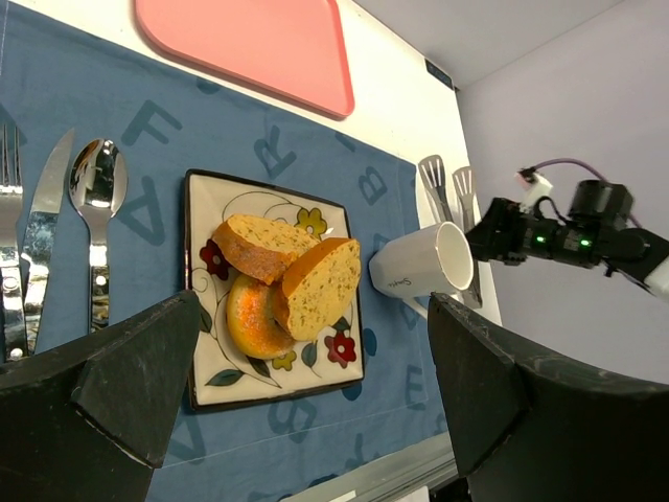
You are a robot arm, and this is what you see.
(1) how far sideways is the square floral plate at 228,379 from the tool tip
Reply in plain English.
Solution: The left/right displacement of the square floral plate relative to the tool tip is 80 mm to the left.
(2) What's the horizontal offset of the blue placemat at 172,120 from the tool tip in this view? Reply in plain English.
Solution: Laterally, the blue placemat lies away from the gripper tips by 143 mm to the left.
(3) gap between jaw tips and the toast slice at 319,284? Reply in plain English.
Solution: Distance from the fingertips to the toast slice at 319,284: 208 mm.
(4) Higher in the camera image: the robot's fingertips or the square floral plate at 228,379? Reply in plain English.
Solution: The robot's fingertips are higher in the camera image.
